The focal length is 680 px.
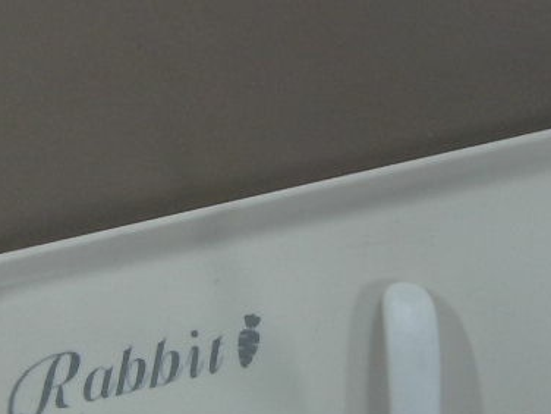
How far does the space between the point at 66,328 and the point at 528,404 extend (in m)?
0.155

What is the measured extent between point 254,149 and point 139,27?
59 mm

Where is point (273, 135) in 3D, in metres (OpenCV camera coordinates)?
(-0.001, -0.024, 0.235)

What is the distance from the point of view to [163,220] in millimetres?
226

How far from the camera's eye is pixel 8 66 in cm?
24.3

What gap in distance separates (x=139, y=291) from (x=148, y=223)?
0.024 metres

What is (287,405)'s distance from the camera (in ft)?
0.742

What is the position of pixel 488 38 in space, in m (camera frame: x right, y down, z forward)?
(0.074, -0.058, 0.232)

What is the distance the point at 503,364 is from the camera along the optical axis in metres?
0.222

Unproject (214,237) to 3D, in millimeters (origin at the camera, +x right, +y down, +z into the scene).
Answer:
(-20, 10, 231)

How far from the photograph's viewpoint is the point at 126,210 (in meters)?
0.236

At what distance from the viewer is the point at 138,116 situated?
23.8 centimetres

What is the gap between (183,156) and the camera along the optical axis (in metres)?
0.236

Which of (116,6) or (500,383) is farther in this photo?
(116,6)

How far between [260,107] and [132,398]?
106 millimetres

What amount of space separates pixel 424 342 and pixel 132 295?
0.323 ft

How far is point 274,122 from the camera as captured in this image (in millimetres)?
235

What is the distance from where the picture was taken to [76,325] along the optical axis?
0.765 feet

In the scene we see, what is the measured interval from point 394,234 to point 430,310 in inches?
1.09
